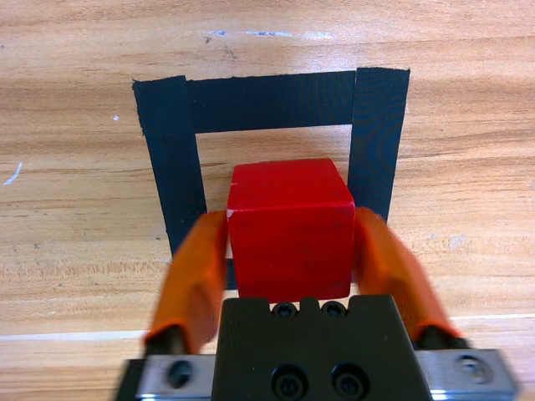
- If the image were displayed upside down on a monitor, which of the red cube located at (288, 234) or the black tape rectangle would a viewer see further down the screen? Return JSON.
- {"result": "the black tape rectangle"}
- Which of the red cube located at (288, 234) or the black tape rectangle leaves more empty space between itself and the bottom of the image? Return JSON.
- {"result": "the black tape rectangle"}
